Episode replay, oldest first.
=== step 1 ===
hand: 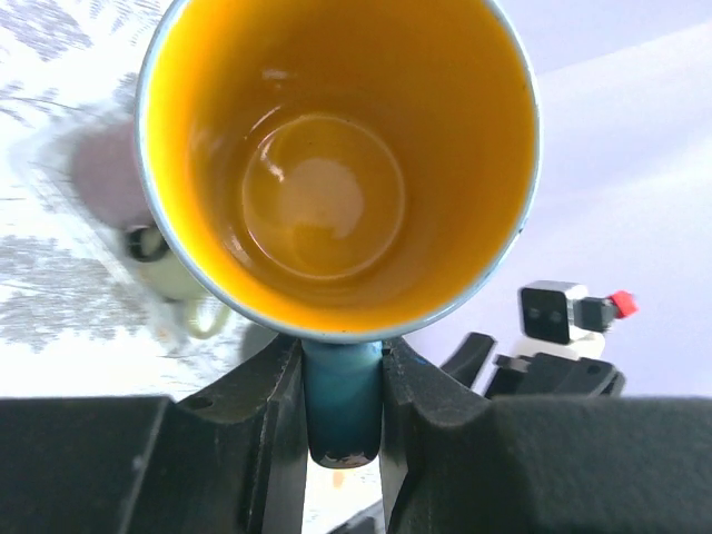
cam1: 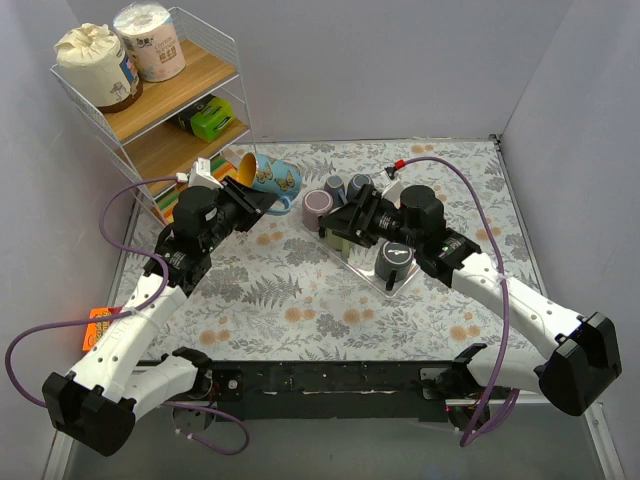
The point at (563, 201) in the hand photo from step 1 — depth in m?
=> It's roughly 0.76 metres from the lens.
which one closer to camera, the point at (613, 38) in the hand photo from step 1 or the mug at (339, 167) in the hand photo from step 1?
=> Going with the mug at (339, 167) in the hand photo from step 1.
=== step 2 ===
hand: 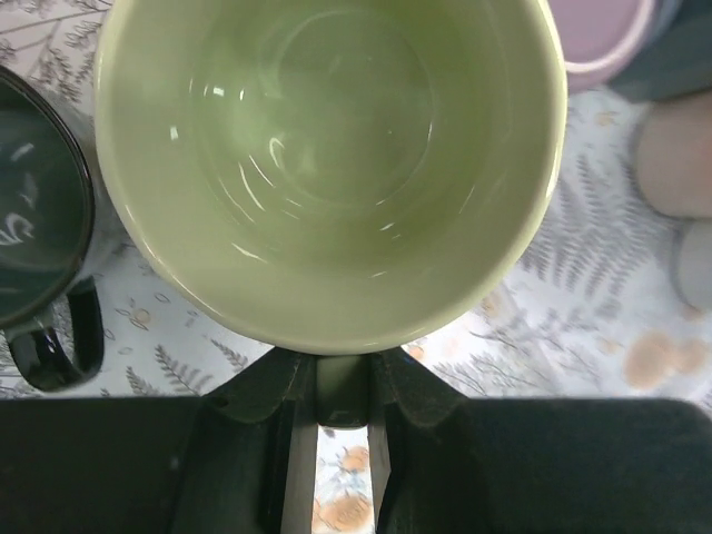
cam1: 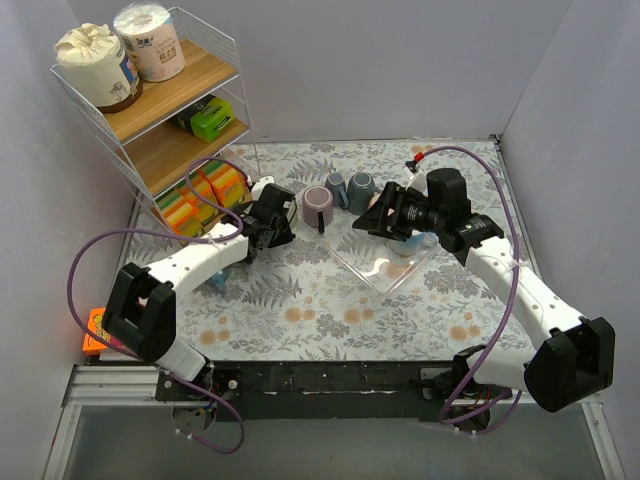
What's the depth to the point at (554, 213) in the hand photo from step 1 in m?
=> Looks like 0.77 metres.
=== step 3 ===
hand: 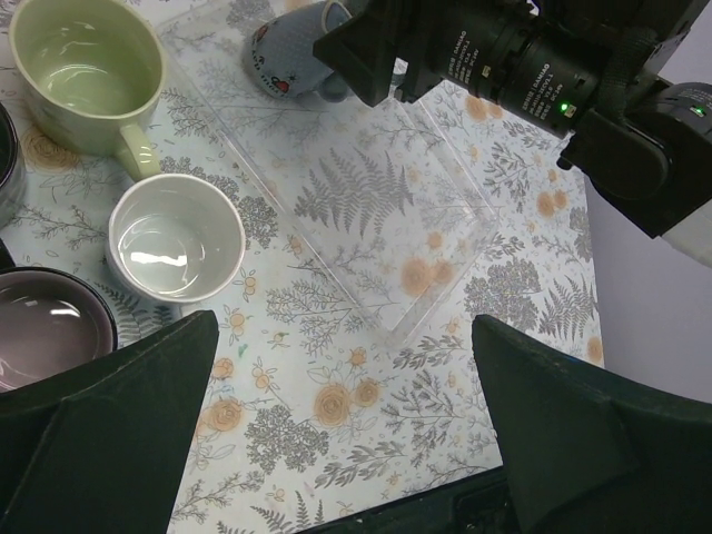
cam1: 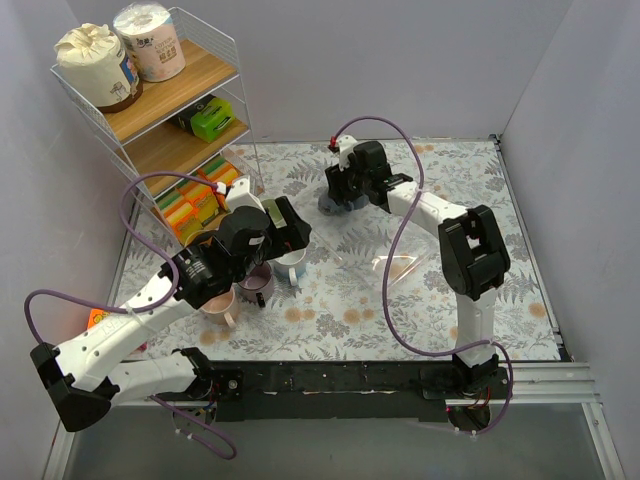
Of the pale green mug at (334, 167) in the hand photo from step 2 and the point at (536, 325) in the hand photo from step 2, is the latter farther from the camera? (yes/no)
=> yes
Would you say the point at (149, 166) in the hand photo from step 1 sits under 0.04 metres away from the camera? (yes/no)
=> no
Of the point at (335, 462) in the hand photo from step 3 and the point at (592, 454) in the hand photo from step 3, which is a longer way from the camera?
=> It would be the point at (335, 462) in the hand photo from step 3.
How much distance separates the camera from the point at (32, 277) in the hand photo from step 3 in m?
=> The depth is 0.25 metres.
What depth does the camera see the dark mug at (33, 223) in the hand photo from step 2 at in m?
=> Estimated at 0.21 metres.
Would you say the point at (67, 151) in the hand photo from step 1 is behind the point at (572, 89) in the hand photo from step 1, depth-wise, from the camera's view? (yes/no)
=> no
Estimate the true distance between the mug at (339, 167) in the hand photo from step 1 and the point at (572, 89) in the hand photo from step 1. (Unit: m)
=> Best guess: 0.80 metres.
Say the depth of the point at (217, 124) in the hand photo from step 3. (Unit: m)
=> Close to 0.40 metres.
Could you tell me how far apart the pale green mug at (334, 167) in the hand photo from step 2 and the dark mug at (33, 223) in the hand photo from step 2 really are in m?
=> The distance is about 0.16 metres.
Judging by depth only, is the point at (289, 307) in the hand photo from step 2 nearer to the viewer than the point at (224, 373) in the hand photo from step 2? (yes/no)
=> yes
